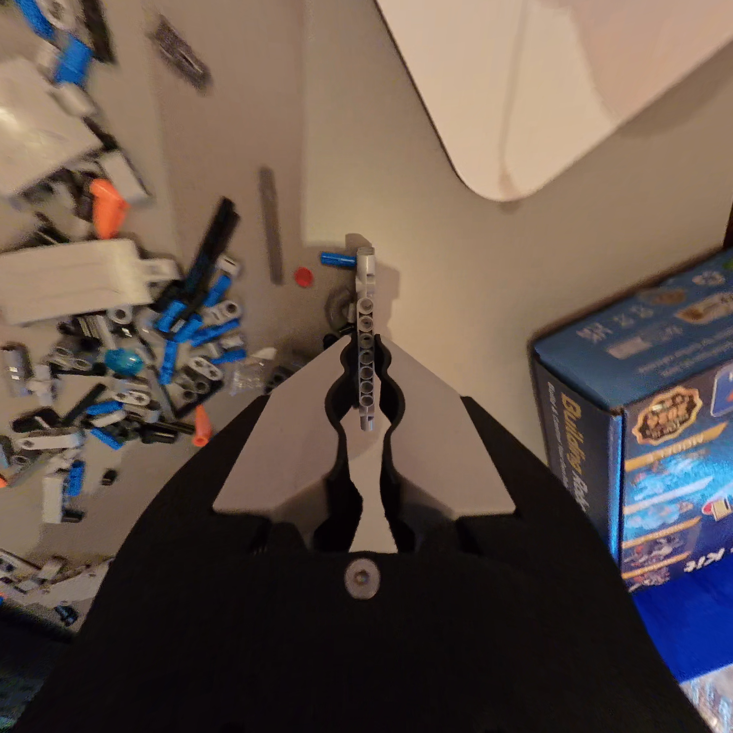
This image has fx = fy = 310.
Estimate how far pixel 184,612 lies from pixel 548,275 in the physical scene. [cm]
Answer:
~18.9cm.
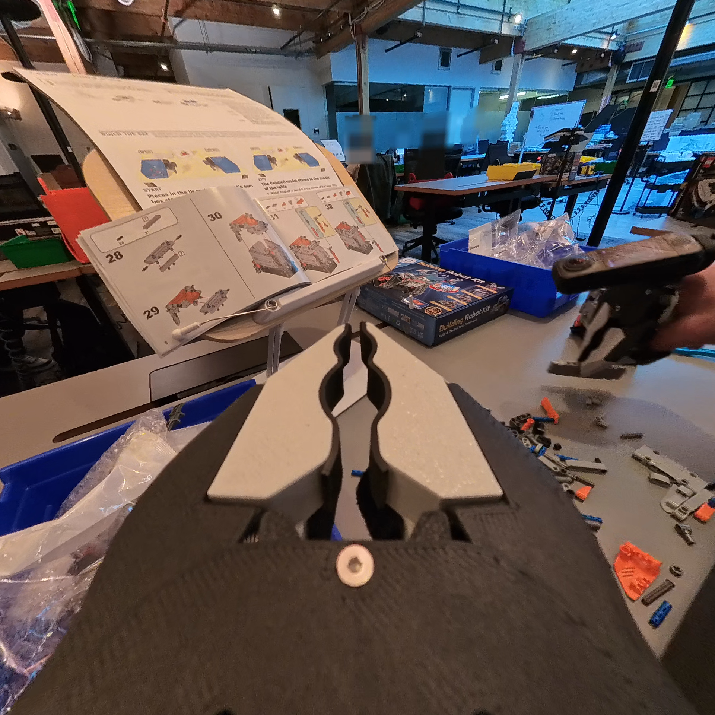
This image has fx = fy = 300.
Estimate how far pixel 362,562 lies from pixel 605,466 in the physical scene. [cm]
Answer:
~40.4cm.
